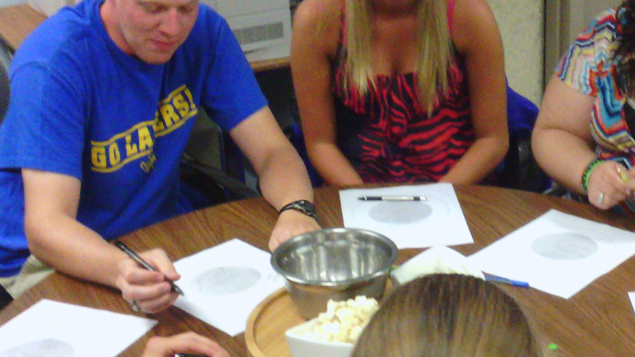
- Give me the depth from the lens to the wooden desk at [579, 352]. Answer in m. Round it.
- That's 2.11 metres.
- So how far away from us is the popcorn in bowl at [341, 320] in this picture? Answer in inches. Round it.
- Depth: 79 inches.
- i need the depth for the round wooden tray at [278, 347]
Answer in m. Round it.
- Maybe 2.11 metres.
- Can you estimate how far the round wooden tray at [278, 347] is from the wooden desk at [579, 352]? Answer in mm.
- About 434 millimetres apart.
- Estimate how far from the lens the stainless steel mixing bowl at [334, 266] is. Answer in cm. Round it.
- Approximately 229 centimetres.
